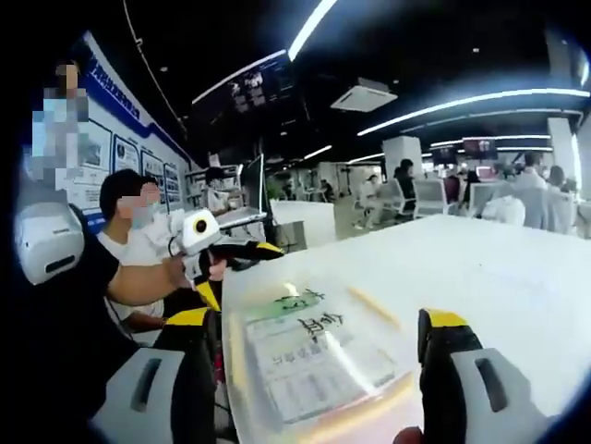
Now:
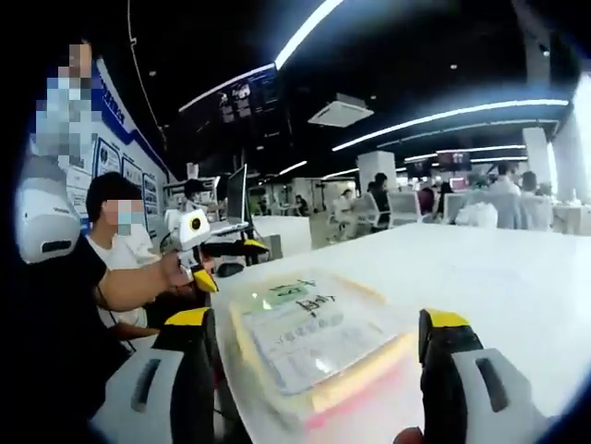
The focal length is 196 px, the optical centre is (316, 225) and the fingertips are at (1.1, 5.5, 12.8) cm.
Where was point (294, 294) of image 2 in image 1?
[299, 308]
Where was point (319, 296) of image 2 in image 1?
[326, 316]
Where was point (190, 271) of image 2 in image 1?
[193, 282]
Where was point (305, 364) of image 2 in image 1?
[302, 391]
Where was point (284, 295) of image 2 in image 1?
[290, 308]
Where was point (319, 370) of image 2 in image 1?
[317, 399]
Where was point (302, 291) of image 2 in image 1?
[309, 305]
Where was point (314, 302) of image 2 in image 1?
[318, 323]
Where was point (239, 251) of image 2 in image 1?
[251, 253]
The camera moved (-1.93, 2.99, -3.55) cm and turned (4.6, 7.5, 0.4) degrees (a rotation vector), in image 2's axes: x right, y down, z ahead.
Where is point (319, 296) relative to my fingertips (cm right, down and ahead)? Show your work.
Same point in image 1: (326, 316)
Lens distortion: small
With the camera's turn undone = (326, 316) rotated by (-4.6, -7.5, -0.4) degrees = (301, 336)
Parallax in y = 336 - 296 = 40 px
Pixels from centre = 336 - 225 = 111 px
Depth = (focal length * move down - pixels from centre * move ahead) / parallax = (196 * 2.99 - 111 * (-3.55)) / 40 = (586.04 - (-394.05)) / 40 = 980.09 / 40 = 24.5 cm
Right of the camera ~ 0.4 cm
Down from the camera ~ 9.3 cm
Offset = (right, down, depth) - fingertips = (0.4, 9.3, 24.5) - (1.1, 5.5, 12.8) = (-0.7, 3.8, 11.7) cm
Between the fingers? no
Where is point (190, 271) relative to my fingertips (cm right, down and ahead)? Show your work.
Same point in image 1: (193, 282)
Lens distortion: significant, but it mostly cancels in the depth
With the camera's turn undone = (193, 282) rotated by (-4.6, -7.5, -0.4) degrees = (150, 307)
Parallax in x = 150 - 190 = -40 px
Pixels from centre = 150 - 316 = -166 px
Depth = (focal length * move right - pixels from centre * move ahead) / parallax = (196 * (-1.93) - (-166) * (-3.55)) / (-40) = (-378.28 - 589.3) / (-40) = -967.58 / (-40) = 24.2 cm
Right of the camera ~ -18.7 cm
Down from the camera ~ 6.9 cm
Offset = (right, down, depth) - fingertips = (-18.7, 6.9, 24.2) - (1.1, 5.5, 12.8) = (-19.8, 1.4, 11.4) cm
Between the fingers? no
